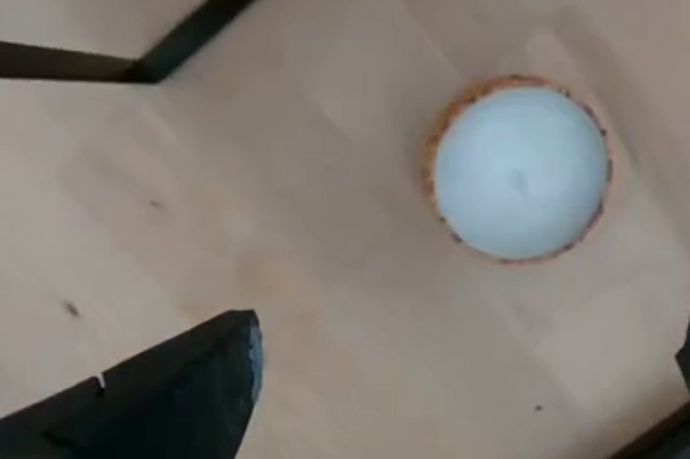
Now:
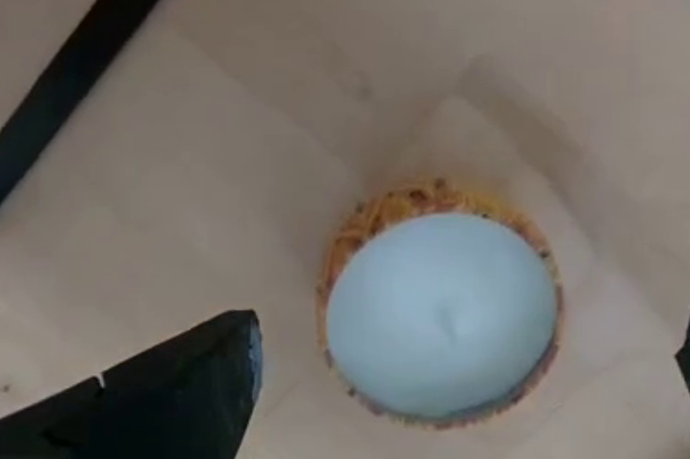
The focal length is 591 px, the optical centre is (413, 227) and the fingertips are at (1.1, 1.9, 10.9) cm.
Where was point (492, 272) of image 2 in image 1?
[560, 151]
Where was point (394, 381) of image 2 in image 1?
[475, 216]
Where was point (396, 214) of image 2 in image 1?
[501, 84]
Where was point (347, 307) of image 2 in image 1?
[452, 151]
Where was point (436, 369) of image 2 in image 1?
[507, 214]
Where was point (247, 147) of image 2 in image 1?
[386, 42]
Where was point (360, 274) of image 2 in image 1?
[467, 126]
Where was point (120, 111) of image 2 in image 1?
[299, 0]
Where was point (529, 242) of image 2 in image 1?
[596, 124]
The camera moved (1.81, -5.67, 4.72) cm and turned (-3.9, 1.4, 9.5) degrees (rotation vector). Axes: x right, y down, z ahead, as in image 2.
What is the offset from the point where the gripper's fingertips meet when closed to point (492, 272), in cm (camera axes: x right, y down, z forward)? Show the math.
Same point in image 1: (560, 151)
Lens distortion: small
Corrected for the turn = (560, 151) rotated by (3.9, -1.4, -9.5) degrees = (529, 88)
Disparity in y = 88 - 272 = -184 px
Pixels from centre = 88 - 227 = -139 px
Depth = (focal length · move down - pixels from centre · move ahead) / disparity = (591 · (-5.67) - (-139) · 4.72) / (-184) = (-3350.97 - (-656.08)) / (-184) = -2694.89 / (-184) = 14.6 cm
Right of the camera = (x - centre x) · depth / focal length = (492 - 413) · 14.6 / 591 = 2.0 cm
Down from the camera = (y - centre y) · depth / focal length = (272 - 227) · 14.6 / 591 = 1.1 cm
From the fingertips = (right, down, depth) - fingertips = (2.0, 1.1, 14.6) - (1.1, 1.9, 10.9) = (0.9, -0.8, 3.7) cm
If I closed now, would that point be between the fingertips? no
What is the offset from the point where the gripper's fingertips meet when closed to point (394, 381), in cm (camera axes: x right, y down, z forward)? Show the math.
Same point in image 1: (475, 216)
Lens distortion: small
Corrected for the turn = (475, 216) rotated by (3.9, -1.4, -9.5) degrees = (455, 167)
Disparity in y = 167 - 381 = -214 px
Pixels from centre = 167 - 227 = -60 px
Depth = (focal length · move down - pixels from centre · move ahead) / disparity = (591 · (-5.67) - (-60) · 4.72) / (-214) = (-3350.97 - (-283.2)) / (-214) = -3067.77 / (-214) = 14.3 cm
Right of the camera = (x - centre x) · depth / focal length = (394 - 413) · 14.3 / 591 = -0.5 cm
Down from the camera = (y - centre y) · depth / focal length = (381 - 227) · 14.3 / 591 = 3.7 cm
From the fingertips = (right, down, depth) - fingertips = (-0.5, 3.7, 14.3) - (1.1, 1.9, 10.9) = (-1.6, 1.8, 3.4) cm
If I closed now, would that point be between the fingertips? no
